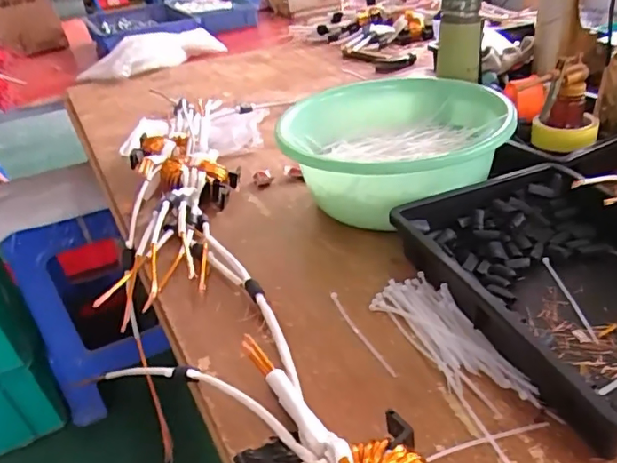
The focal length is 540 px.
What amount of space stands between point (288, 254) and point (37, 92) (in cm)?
102.2

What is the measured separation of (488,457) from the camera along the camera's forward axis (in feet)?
1.300

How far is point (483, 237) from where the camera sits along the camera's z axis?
0.619 meters

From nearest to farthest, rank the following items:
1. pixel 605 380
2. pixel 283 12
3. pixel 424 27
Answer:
1. pixel 605 380
2. pixel 424 27
3. pixel 283 12

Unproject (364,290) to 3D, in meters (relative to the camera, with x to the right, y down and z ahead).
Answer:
(0.065, 0.067, 0.600)

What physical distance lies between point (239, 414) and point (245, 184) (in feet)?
1.584

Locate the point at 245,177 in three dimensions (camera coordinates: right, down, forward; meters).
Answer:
(-0.093, -0.081, 0.893)

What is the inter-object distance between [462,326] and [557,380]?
0.113 m

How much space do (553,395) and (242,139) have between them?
74.0 cm

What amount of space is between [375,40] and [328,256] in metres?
0.933

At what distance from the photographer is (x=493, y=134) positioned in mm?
643

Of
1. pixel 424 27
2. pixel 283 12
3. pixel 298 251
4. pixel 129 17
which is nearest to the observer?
pixel 298 251

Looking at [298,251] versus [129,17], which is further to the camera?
[129,17]

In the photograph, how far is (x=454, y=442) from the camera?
1.360 ft

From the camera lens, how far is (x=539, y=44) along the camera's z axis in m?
1.017

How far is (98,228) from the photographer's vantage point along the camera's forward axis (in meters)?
1.331

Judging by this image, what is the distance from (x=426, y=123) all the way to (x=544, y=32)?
363 mm

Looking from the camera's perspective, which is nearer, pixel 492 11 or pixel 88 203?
pixel 88 203

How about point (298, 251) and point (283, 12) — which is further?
point (283, 12)

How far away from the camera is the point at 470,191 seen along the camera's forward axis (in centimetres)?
65.9

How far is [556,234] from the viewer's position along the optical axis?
2.057ft

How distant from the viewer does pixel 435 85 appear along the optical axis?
33.22 inches

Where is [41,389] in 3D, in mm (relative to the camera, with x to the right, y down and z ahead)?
(-640, 393, 1377)
